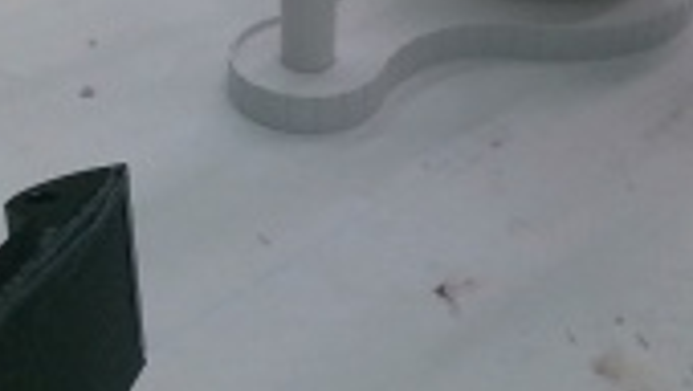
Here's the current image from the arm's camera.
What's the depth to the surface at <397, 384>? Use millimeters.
239
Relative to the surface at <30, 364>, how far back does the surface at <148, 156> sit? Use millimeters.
228
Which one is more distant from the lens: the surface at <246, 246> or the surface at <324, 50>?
surface at <324, 50>
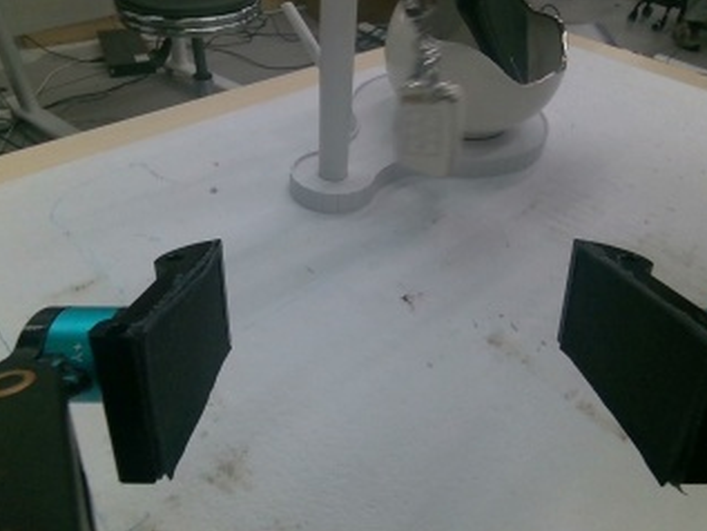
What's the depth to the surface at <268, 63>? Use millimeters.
2098
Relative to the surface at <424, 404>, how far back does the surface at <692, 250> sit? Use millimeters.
95
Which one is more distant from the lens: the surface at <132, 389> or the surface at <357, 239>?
surface at <357, 239>
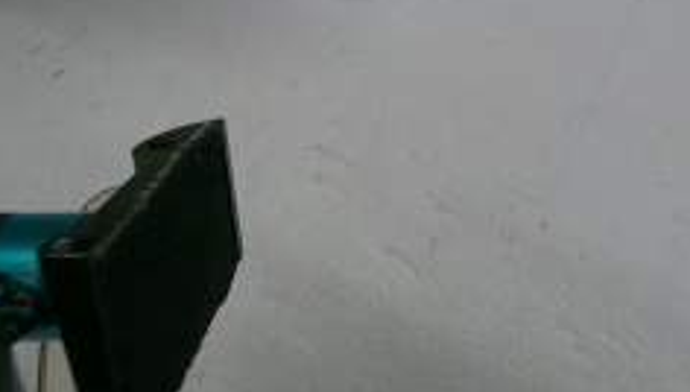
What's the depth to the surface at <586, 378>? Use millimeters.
136
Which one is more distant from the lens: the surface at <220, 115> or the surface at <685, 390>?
surface at <220, 115>
